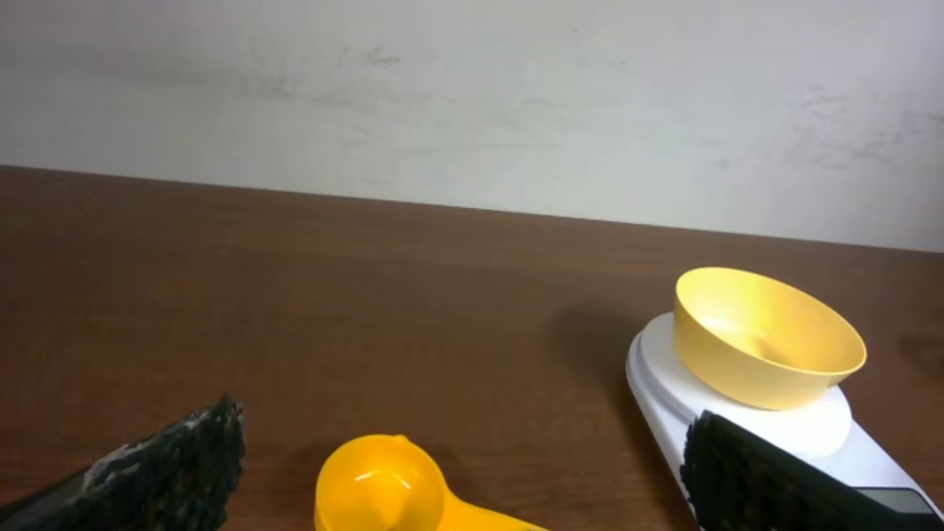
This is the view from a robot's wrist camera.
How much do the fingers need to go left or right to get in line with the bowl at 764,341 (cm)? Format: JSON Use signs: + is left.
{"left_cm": -22.9}
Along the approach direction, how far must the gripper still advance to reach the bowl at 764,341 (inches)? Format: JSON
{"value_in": 9.4}
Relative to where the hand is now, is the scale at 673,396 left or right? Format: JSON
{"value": "right"}
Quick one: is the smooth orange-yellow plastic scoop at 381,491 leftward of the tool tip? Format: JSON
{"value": true}
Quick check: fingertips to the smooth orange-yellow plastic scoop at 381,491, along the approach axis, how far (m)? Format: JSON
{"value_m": 0.090}
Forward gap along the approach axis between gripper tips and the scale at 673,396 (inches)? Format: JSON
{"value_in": 7.0}
